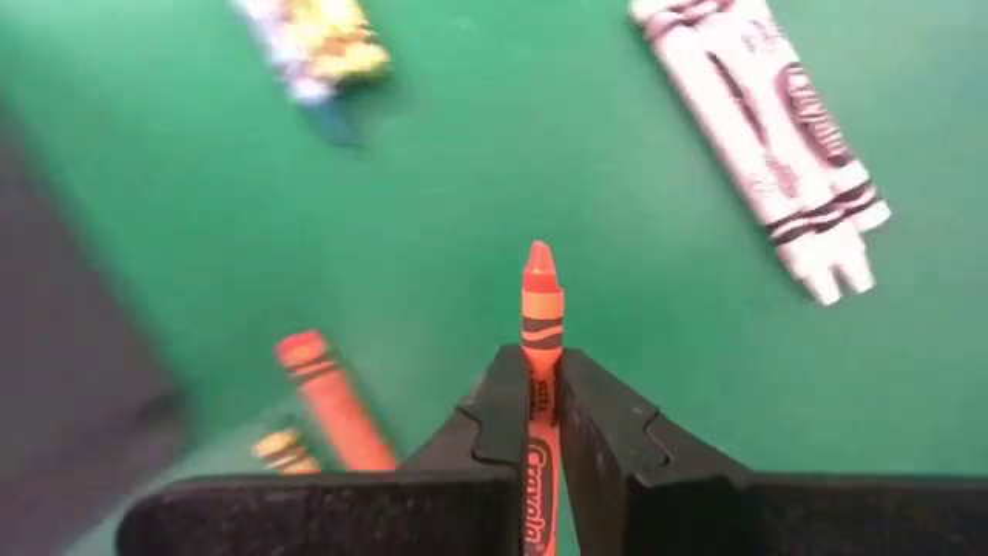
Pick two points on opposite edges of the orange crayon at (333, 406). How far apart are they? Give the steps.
Actual size ≈ 1.5 cm
Opposite edges: (316, 417), (355, 394)
Size in pixels = sqrt((355 - 316)^2 + (417 - 394)^2) = 45 px
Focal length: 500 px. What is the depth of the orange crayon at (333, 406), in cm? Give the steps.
Depth = focal length * actual size / size in pixels = 500 * 1.5 / 45 = 16.7 cm
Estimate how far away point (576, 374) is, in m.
0.089
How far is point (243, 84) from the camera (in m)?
0.148
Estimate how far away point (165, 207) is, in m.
0.157
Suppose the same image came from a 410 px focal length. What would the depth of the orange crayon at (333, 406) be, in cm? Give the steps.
Depth = focal length * actual size / size in pixels = 410 * 1.5 / 45 = 13.7 cm
